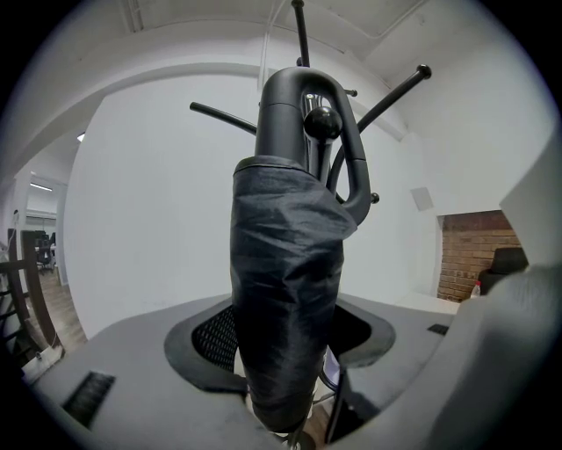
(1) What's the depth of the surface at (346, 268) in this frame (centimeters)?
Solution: 59.0 centimeters
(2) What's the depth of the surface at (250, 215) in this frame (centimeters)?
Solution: 6.8 centimeters
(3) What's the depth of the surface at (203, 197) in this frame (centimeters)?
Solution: 42.6 centimeters
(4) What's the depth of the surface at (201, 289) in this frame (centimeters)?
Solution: 39.8 centimeters
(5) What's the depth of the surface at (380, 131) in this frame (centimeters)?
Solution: 81.1 centimeters
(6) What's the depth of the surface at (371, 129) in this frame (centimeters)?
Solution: 76.8 centimeters
